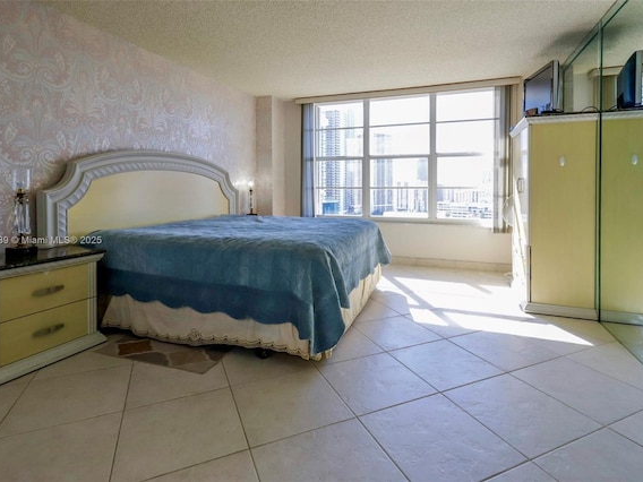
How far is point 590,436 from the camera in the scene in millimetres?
1480

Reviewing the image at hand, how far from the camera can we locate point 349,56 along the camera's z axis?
3686 millimetres

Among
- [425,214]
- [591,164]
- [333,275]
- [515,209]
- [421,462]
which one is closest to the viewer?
[421,462]

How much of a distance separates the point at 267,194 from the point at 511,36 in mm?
3469

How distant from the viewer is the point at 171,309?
2.42 meters

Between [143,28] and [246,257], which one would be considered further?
[143,28]

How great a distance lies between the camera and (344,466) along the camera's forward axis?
132 centimetres

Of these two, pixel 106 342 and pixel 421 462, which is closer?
pixel 421 462

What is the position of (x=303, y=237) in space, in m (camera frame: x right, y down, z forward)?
(-0.12, -0.03, 2.50)

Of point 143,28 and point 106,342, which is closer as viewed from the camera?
point 106,342

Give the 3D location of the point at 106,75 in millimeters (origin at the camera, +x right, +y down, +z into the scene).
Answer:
(-1828, -1412, 3084)

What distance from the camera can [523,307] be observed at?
312 centimetres

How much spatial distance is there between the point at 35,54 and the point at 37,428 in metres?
2.46

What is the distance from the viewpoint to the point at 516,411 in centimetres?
166

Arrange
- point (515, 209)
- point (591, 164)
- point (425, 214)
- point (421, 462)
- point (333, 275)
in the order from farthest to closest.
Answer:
point (425, 214)
point (515, 209)
point (591, 164)
point (333, 275)
point (421, 462)

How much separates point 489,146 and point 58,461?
512 cm

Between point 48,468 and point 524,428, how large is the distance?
185 centimetres

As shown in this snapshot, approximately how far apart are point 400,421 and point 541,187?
2385mm

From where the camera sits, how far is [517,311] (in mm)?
3103

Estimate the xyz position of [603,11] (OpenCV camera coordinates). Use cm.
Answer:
(220, -178, 284)

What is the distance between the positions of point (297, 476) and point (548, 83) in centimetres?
375

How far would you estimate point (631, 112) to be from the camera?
2.48 meters

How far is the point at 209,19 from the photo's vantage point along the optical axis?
115 inches
